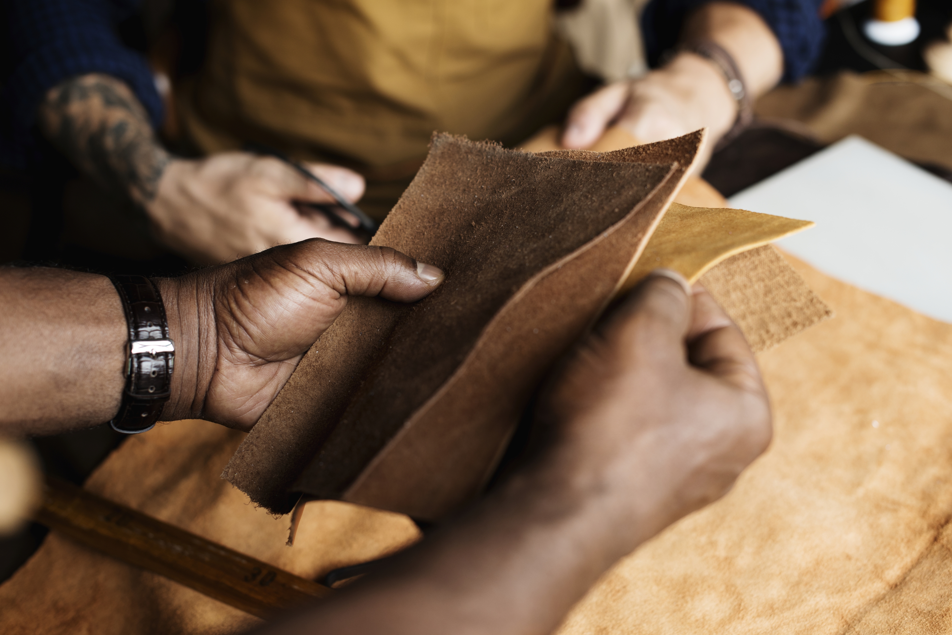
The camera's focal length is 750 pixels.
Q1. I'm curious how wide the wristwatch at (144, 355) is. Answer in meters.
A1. Approximately 0.022 meters.

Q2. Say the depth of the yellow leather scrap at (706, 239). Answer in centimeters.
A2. Approximately 29.7 centimeters.

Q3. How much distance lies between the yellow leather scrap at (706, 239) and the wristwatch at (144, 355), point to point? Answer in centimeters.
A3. Approximately 24.8 centimeters.

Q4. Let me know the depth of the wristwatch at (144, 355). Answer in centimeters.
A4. Approximately 33.8 centimeters.

